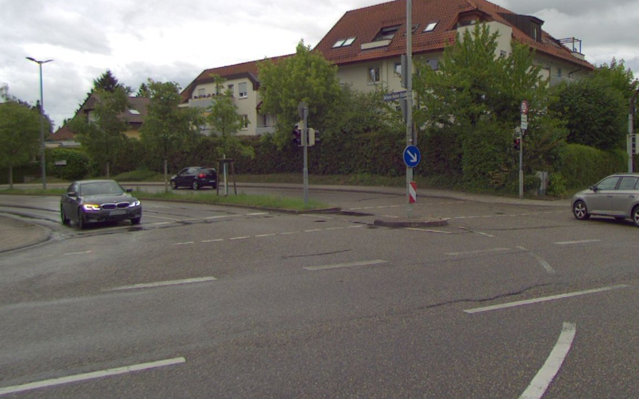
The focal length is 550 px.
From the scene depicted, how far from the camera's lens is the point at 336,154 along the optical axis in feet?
117

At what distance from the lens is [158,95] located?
1097 inches

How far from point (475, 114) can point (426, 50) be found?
12.4 m

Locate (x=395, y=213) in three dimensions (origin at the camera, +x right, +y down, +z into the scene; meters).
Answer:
(2.11, 0.36, 15.35)

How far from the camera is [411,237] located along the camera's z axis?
1153cm

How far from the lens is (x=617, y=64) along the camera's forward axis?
42.4 m

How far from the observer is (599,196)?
16.6 meters

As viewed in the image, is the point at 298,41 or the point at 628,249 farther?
the point at 298,41

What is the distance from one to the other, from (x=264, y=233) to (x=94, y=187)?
10.3 m

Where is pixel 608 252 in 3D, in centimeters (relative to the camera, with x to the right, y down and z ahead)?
(505, 88, 973)

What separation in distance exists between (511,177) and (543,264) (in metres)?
18.6

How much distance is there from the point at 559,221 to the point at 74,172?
51819 mm

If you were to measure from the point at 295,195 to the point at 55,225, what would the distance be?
26.1 feet

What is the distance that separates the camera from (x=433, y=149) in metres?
29.7

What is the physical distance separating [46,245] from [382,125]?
2346cm

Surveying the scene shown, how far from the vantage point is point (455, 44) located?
97.3 ft

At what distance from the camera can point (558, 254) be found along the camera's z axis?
9.35 meters

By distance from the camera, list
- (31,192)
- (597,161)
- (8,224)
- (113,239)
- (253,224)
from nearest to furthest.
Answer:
1. (113,239)
2. (253,224)
3. (8,224)
4. (597,161)
5. (31,192)

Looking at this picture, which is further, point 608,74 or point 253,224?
point 608,74

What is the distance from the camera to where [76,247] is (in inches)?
435

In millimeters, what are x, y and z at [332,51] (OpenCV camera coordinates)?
(1051, -11332, 43307)

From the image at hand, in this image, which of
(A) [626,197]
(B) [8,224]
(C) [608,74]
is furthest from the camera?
(C) [608,74]

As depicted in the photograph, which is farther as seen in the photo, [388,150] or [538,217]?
[388,150]
